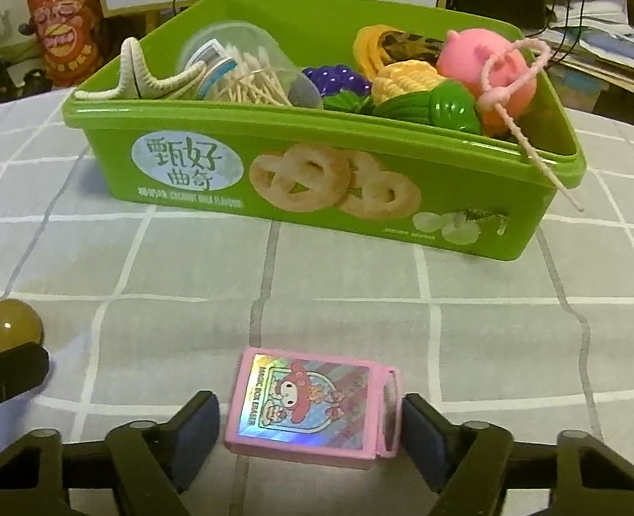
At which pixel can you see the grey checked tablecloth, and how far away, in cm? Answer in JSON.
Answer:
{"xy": [556, 346], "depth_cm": 17.6}

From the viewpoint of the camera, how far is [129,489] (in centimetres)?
6.4

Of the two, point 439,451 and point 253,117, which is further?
point 253,117

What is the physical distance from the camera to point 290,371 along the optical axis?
0.511ft

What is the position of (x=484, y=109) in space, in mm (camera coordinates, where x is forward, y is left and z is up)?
(171, -68, 62)

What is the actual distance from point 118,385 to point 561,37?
100.1 cm

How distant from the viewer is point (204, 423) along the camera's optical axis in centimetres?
11.4

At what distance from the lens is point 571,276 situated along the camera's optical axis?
20.5 centimetres

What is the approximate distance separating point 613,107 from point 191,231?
4.022ft

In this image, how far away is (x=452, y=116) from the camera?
0.173 meters

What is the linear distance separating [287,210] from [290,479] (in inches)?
5.01

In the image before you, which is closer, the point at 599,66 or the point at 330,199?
the point at 330,199

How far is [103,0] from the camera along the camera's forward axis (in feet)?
2.840

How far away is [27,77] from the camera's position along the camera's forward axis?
2.650ft

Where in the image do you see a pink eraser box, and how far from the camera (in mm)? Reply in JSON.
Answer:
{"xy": [313, 407], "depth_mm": 146}

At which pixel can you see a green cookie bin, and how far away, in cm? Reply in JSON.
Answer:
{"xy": [313, 188], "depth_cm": 20.6}

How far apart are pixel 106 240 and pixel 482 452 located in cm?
20.8

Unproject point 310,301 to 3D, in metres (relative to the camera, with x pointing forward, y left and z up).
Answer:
(0.191, 0.003, -0.018)

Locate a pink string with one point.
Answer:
(550, 176)

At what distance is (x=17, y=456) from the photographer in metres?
0.068
